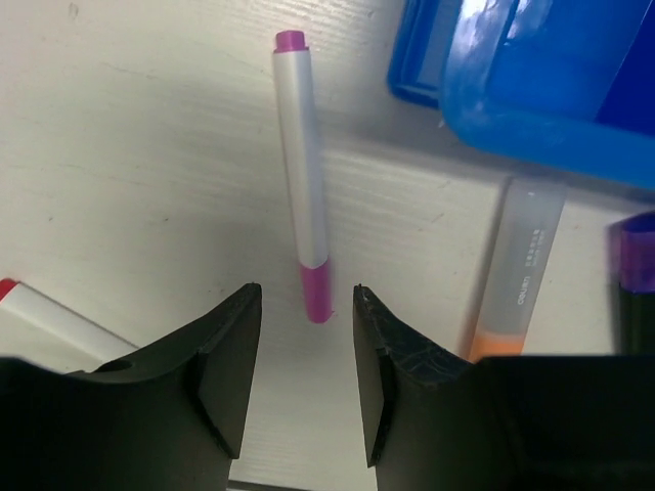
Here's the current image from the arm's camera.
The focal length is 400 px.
For the log: distance between point (323, 199) and the orange highlighter at (522, 276)? ~9.4cm
For the log: distance between point (146, 48) and point (486, 280)? ~17.5cm
For the log: distance between point (246, 250) and point (137, 203)? ~5.0cm
For the log: distance between point (519, 193) and point (338, 246)? ~8.0cm
How far does point (137, 203) lie from the point of view of this shot? ~17.1cm
What's the range from the camera to point (323, 199)? ~17.3cm
How far does the camera sit from point (146, 48)? ~14.7cm
